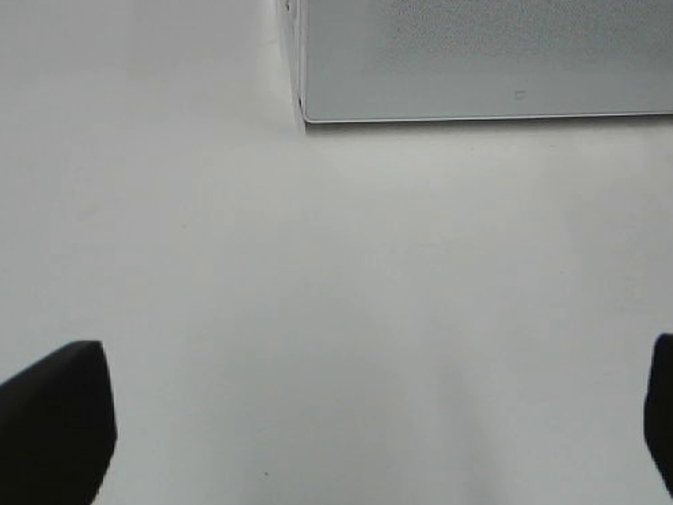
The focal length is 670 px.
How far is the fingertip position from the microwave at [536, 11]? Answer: Around 39.6 cm
